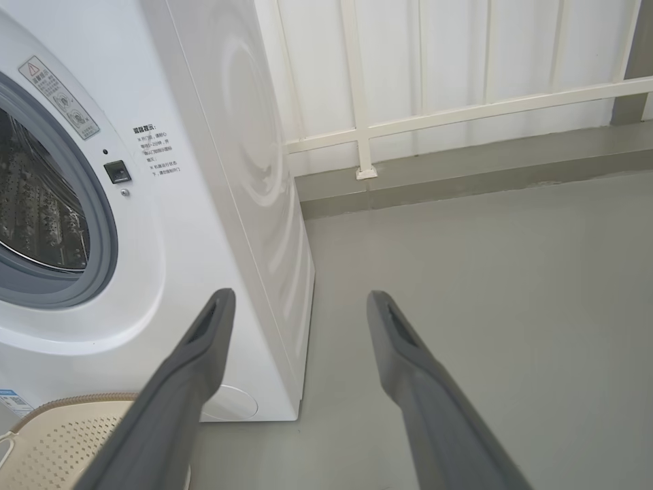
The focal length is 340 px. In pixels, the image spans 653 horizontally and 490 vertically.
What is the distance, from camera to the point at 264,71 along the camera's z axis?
21.76 inches

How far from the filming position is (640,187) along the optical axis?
37.48 inches

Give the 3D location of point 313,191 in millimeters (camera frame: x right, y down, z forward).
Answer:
(-44, -175, 1094)

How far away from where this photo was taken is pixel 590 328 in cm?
59.9

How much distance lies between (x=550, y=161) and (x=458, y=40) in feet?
1.45

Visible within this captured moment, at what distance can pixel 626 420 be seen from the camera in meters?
0.46

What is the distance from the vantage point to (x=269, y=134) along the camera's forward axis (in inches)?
21.06

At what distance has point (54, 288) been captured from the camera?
0.42 m

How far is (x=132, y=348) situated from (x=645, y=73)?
149.3 cm

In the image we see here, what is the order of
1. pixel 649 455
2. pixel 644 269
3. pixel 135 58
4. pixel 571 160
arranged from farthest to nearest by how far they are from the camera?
pixel 571 160, pixel 644 269, pixel 649 455, pixel 135 58

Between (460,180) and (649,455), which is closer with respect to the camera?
(649,455)

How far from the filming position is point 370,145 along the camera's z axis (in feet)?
3.85

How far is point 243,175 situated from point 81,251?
0.30 meters

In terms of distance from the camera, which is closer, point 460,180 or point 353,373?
point 353,373

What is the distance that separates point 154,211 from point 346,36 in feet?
2.73

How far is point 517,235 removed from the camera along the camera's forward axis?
87.1 cm

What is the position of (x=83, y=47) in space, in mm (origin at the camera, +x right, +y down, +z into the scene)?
(-193, -158, 239)

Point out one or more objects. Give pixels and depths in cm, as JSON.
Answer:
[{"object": "low grey kerb", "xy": [502, 163], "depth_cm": 106.6}, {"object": "white railing", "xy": [359, 89], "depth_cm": 97.7}]
